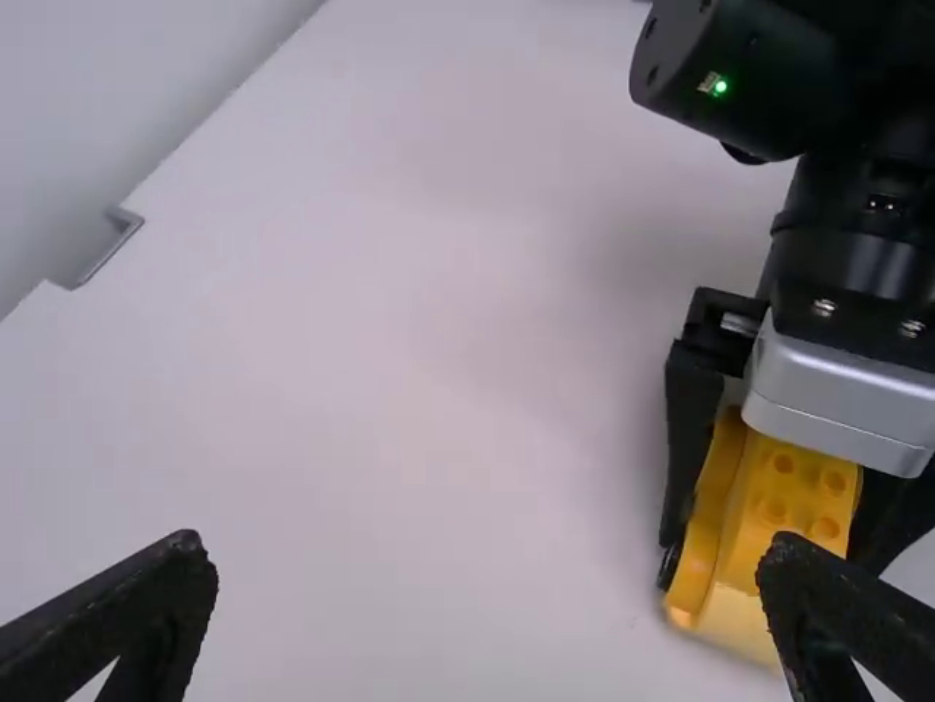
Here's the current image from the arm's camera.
Horizontal alignment with the yellow block requires moving which way, left or right?
[A] right [B] left
[A]
Tell me whether the jaws would still fall short of the yellow block once pushed 3 centimetres along their axis.
[A] No [B] Yes
[B]
